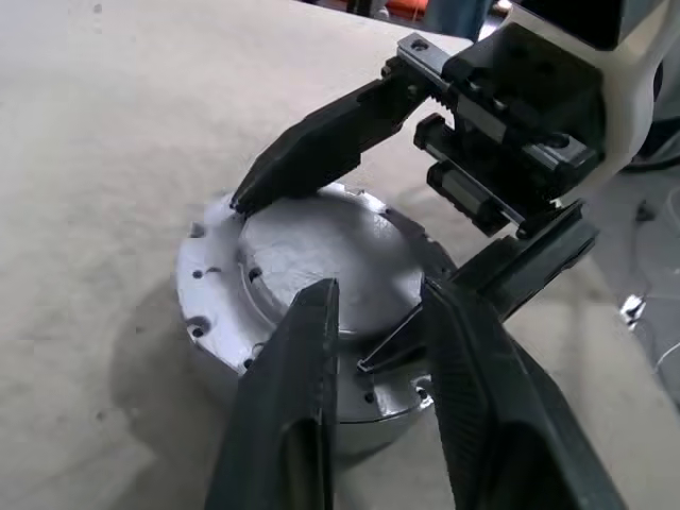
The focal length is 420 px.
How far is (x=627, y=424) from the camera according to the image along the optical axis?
15.2cm

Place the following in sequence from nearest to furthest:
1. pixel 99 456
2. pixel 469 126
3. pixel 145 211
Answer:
pixel 99 456, pixel 469 126, pixel 145 211

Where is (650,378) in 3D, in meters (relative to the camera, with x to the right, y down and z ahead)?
(0.128, 0.050, 0.170)

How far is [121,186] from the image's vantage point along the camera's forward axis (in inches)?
6.84

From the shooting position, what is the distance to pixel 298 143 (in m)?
0.140

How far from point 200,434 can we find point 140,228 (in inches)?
3.30

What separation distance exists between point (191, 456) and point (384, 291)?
70 millimetres

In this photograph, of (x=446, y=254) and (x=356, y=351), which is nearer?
(x=356, y=351)

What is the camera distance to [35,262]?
0.139 metres

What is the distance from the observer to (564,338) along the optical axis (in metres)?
0.174

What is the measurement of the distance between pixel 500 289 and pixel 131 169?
0.522 feet

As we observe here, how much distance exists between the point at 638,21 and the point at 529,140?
0.112ft

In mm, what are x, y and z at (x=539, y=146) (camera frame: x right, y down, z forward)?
(52, -29, 108)

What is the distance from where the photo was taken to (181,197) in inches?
6.97

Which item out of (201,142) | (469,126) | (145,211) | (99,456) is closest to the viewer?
(99,456)

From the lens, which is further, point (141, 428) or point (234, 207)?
point (234, 207)

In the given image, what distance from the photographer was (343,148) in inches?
5.88

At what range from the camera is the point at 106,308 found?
133 mm

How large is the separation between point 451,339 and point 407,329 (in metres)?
0.034

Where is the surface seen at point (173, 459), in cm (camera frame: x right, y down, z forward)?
(-4.3, 5.3, 10.9)

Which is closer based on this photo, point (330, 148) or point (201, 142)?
point (330, 148)

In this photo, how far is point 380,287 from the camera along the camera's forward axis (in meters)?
0.129

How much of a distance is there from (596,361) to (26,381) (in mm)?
198
